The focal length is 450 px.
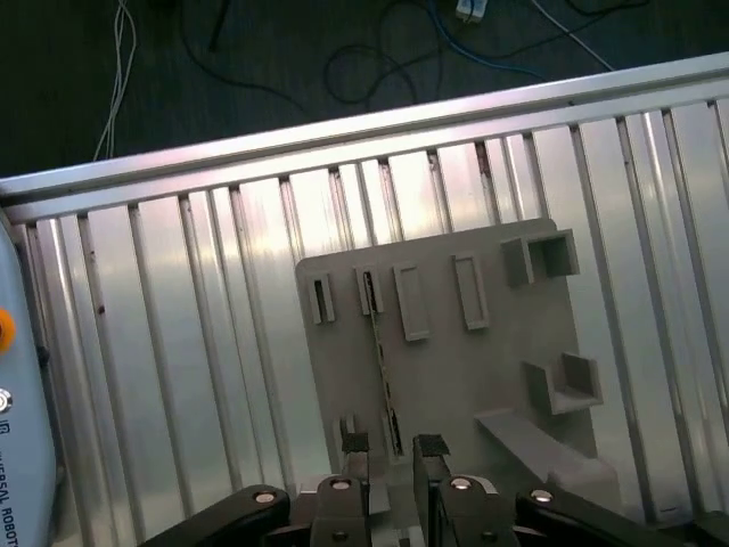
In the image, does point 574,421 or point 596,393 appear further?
point 574,421

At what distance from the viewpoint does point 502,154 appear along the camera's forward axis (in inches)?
14.23

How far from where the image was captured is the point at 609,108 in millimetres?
364

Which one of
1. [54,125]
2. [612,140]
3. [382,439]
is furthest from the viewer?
[54,125]

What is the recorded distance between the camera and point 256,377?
1.149 feet

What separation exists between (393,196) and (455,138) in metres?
0.067

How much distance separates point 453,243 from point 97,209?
10.96 inches

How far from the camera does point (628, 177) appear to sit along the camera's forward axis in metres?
0.368

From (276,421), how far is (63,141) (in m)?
1.173

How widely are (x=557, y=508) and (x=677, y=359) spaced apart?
0.332m

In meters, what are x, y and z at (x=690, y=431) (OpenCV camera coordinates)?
(0.265, 0.122, 0.360)

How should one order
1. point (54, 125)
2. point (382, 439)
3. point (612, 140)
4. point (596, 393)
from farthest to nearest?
point (54, 125), point (612, 140), point (382, 439), point (596, 393)

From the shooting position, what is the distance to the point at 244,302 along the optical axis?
0.352 metres

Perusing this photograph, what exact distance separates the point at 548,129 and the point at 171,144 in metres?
1.051

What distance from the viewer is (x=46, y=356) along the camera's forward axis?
33.3 cm

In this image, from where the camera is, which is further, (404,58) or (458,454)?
(404,58)

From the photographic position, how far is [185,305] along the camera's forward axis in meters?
0.350

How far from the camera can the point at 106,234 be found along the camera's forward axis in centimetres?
34.8

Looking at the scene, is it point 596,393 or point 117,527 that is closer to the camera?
point 596,393

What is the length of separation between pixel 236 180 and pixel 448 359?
0.215 metres

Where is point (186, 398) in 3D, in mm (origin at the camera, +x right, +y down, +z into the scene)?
(-136, 91, 348)

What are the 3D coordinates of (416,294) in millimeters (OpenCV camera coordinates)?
(40, 11, 339)

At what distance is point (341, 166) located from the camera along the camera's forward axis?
35.7 cm
